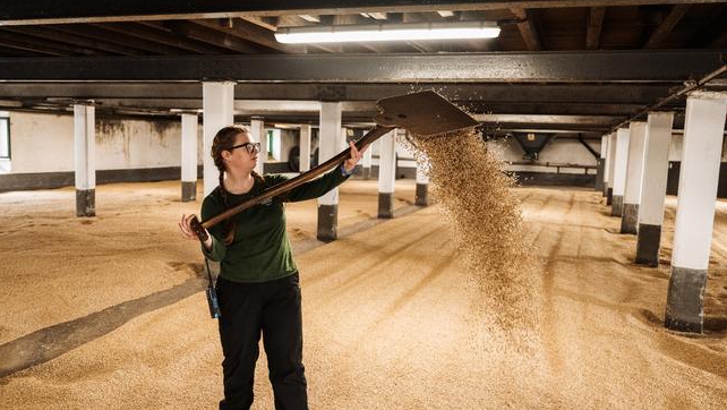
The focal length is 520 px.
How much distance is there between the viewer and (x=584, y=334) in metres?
4.71

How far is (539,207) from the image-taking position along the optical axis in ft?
51.7

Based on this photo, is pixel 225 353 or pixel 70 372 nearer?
pixel 225 353

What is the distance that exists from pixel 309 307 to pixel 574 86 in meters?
5.13

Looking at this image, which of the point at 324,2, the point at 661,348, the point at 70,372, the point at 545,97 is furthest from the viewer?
the point at 545,97

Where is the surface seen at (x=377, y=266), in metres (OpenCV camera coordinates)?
(0.20, 0.87, 7.26)

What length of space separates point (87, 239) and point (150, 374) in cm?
553

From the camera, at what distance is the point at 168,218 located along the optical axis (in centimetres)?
1086

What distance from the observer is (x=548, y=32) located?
502 centimetres

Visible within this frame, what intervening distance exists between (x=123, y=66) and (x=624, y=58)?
5778mm

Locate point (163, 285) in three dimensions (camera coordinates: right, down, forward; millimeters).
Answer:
(-2254, 913, 5820)

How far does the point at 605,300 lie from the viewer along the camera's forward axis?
5891mm

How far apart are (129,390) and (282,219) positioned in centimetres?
180

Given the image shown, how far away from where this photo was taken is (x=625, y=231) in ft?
36.3

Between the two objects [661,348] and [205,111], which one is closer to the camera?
[661,348]

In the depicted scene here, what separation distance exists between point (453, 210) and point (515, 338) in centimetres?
145

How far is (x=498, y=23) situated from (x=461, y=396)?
291 cm

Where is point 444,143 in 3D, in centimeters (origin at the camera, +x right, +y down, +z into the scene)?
(52, -40, 331)

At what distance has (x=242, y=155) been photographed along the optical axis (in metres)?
2.39

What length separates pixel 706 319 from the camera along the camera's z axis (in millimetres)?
5303

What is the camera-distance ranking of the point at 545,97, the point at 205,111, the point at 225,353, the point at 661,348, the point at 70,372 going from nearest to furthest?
the point at 225,353
the point at 70,372
the point at 661,348
the point at 205,111
the point at 545,97

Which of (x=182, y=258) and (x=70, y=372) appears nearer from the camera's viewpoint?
(x=70, y=372)

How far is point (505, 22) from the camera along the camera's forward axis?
4.14 m
